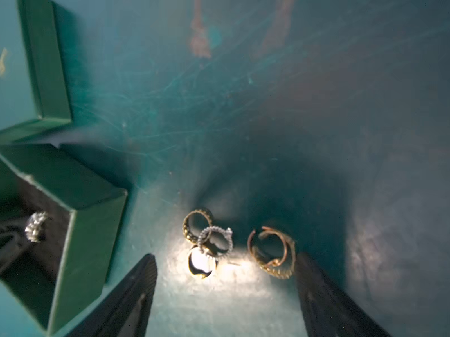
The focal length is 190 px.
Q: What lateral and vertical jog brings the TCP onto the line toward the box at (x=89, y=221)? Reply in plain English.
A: Go 74 millimetres left and 14 millimetres up.
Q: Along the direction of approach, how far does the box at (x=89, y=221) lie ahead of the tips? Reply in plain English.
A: 17 millimetres ahead.
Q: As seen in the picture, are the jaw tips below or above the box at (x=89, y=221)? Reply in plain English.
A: The jaw tips appear below the box at (x=89, y=221) in the picture.
